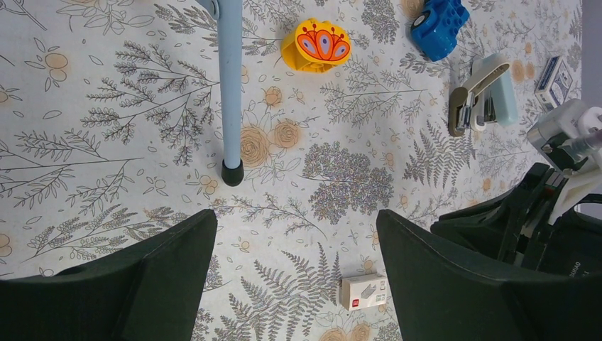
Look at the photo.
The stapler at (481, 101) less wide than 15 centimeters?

yes

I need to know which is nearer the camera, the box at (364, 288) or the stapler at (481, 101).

the box

